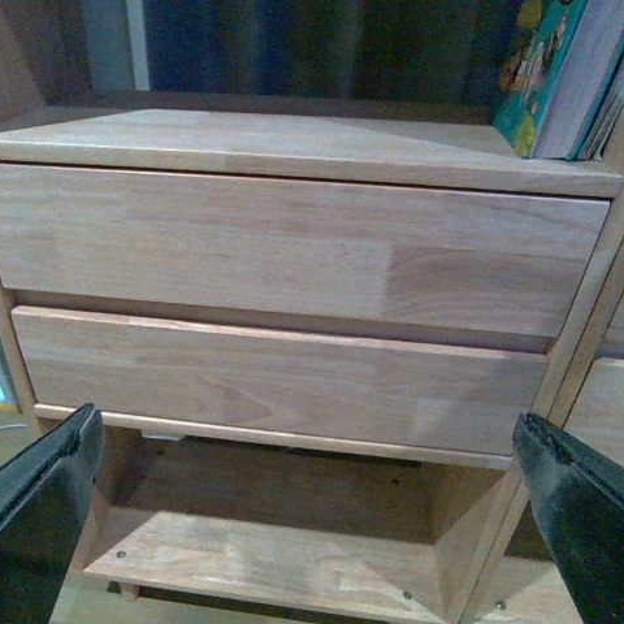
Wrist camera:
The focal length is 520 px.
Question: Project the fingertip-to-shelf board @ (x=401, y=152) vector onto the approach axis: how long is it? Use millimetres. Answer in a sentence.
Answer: The gripper's remaining advance to be level with the shelf board @ (x=401, y=152) is 369 mm.

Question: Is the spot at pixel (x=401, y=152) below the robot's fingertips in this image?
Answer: No.

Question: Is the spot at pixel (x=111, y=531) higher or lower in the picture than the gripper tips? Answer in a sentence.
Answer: The spot at pixel (x=111, y=531) is lower in the picture.

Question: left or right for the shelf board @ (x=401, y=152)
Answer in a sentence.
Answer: To line up with the shelf board @ (x=401, y=152), the gripper must shift right.

